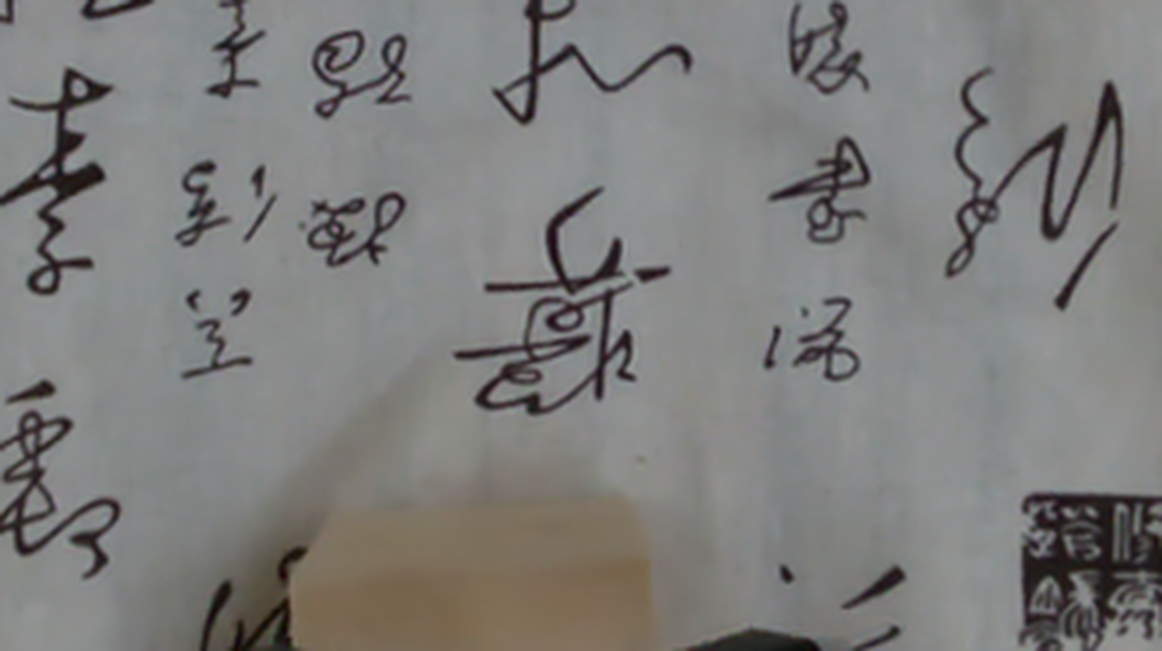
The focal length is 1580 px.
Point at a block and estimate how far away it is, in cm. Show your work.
Position in the image: (484, 600)
Edge pixels: (291, 613), (647, 594)
Apparent size = √((647 - 291)² + (613 - 594)²) = 357 px
Physical size ≈ 5.9 cm
Depth = focal length × physical size / apparent size = 1580 × 5.9 / 357 = 26.1 cm
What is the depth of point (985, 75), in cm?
31.1
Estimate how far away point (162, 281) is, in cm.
31.5
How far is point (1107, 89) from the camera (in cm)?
31.0
